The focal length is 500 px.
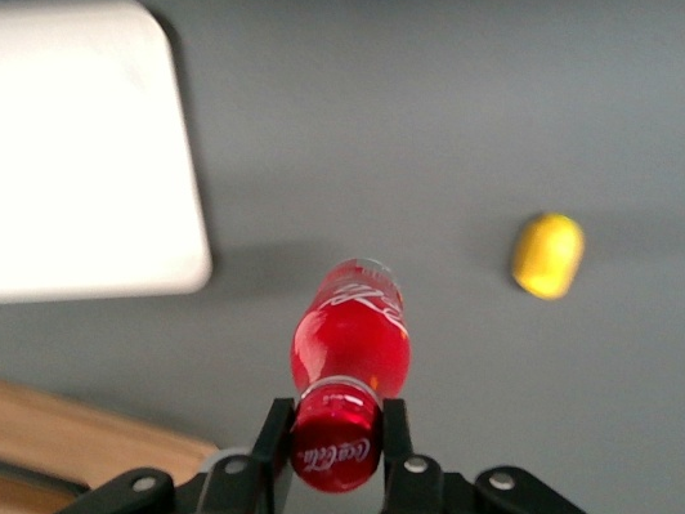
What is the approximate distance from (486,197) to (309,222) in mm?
172

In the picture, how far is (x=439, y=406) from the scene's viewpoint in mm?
563

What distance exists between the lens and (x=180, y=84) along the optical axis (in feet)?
1.461

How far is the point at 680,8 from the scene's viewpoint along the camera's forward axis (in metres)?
0.403

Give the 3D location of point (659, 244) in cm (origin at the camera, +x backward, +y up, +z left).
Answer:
(-48.0, 1.3, -31.7)

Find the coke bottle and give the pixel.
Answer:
(350, 335)

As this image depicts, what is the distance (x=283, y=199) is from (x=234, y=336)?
16.5 cm

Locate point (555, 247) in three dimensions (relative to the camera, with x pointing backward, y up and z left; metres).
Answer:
(-0.441, 0.008, -0.193)

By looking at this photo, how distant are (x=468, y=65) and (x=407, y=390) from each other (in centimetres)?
34.6

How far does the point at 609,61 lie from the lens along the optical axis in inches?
16.55

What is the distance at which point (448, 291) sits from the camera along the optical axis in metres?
0.509

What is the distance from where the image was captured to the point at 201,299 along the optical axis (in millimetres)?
525

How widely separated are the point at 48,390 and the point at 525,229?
0.557 metres

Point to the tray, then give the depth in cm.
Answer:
(61, 148), 47.0 cm

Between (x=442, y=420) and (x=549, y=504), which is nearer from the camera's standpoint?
(x=549, y=504)

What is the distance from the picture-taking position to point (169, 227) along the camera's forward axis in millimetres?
494

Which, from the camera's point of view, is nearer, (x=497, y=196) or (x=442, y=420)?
(x=497, y=196)

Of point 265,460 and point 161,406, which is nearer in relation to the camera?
point 265,460

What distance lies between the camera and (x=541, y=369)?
53.9 centimetres
